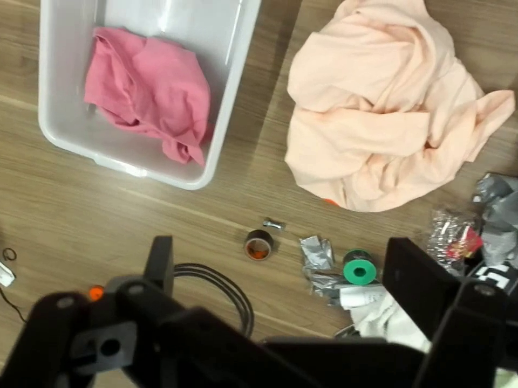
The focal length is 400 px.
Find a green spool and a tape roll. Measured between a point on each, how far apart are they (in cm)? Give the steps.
Green spool: at (359, 267), depth: about 64.2 cm
Tape roll: at (258, 244), depth: about 68.2 cm
Gap in the image plane: about 16.2 cm
Depth gap = 68.2 - 64.2 = 4.0 cm
Straight-line distance = sqrt(gap in the image plane^2 + depth gap^2) = sqrt(16.2^2 + 4.0^2) = 16.7 cm
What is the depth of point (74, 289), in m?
0.872
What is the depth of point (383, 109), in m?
0.512
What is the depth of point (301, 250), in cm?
67.6
